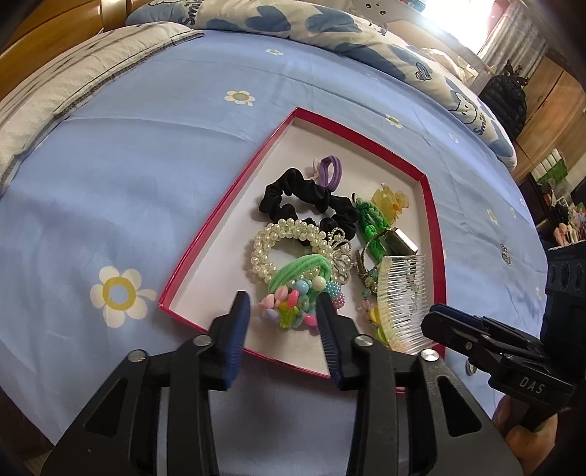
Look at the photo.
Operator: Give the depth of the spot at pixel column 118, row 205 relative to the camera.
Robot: ~15.6 cm.
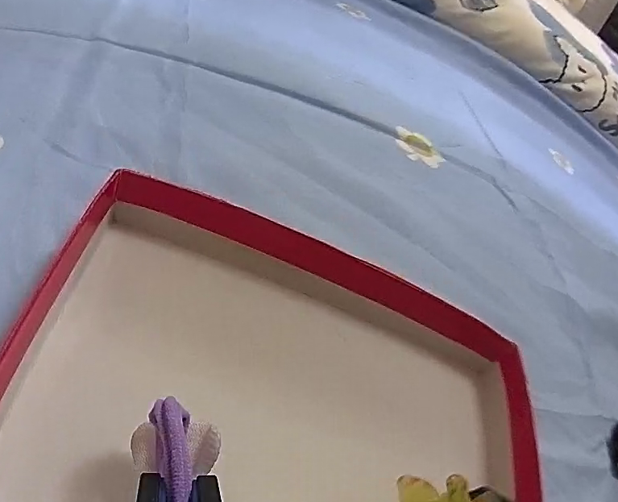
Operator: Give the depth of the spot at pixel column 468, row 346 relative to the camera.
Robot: ~24.4 cm.
